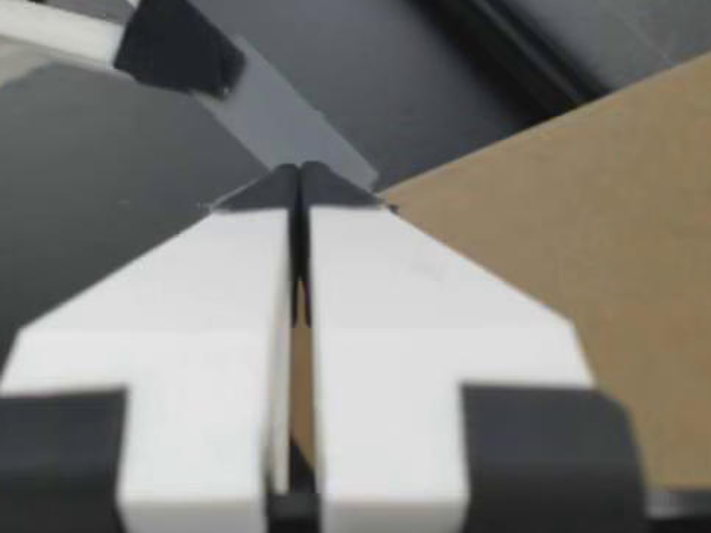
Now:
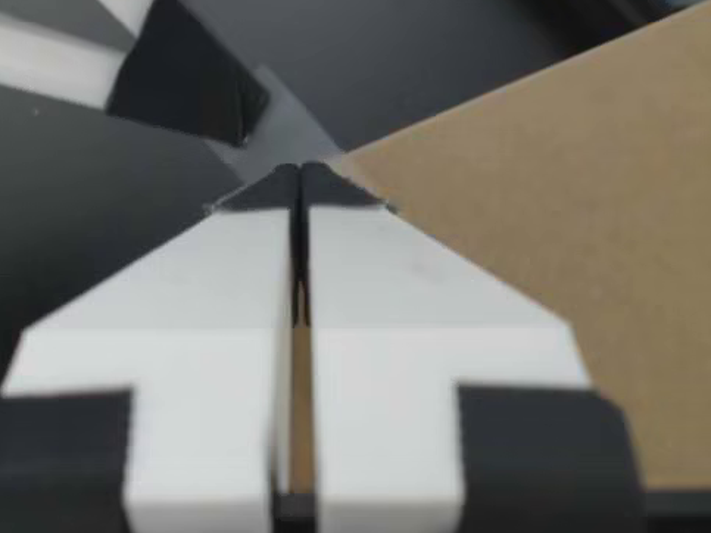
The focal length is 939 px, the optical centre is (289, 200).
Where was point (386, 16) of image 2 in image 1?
[399, 119]
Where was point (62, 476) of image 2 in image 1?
on the gripper
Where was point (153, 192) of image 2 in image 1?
hidden
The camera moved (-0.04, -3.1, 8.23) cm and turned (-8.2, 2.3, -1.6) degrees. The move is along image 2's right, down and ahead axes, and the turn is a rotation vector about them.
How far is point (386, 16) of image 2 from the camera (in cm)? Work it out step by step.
Same point in image 1: (399, 119)
Lens distortion: small
Without the rotation = (399, 119) rotated by (8.2, -2.3, 1.6) degrees = (367, -16)
Shift in y = -16 - 16 = -32 px
Pixels from centre = -16 - 200 = -216 px
Depth = (focal length * move down - pixels from centre * move ahead) / shift = (939 * (-3.1) - (-216) * 8.23) / (-32) = (-2910.9 - (-1777.68)) / (-32) = -1133.22 / (-32) = 35.4 cm
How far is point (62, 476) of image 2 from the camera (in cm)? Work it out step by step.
Same point in image 1: it moves with the camera, so can't triangulate
Estimated depth ≈ 5.6 cm
